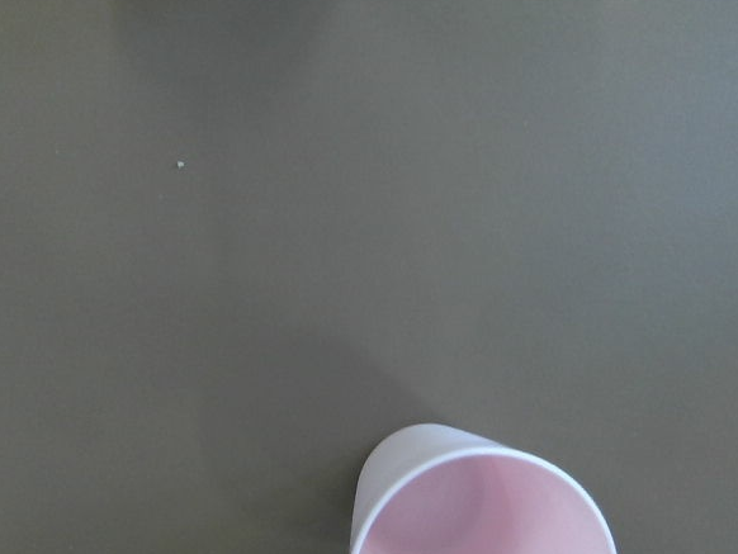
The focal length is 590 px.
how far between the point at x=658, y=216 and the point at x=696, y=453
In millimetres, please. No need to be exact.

105 mm

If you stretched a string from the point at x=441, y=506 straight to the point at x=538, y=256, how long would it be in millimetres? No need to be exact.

111 mm

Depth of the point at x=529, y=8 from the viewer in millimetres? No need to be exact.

253 mm

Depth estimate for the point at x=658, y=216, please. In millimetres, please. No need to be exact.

257 mm

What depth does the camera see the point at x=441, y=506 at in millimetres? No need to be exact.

241 mm

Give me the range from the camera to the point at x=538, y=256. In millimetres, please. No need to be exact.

251 mm

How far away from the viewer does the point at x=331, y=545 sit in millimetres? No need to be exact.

241 mm

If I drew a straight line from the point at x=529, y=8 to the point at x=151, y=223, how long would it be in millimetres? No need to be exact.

182 mm

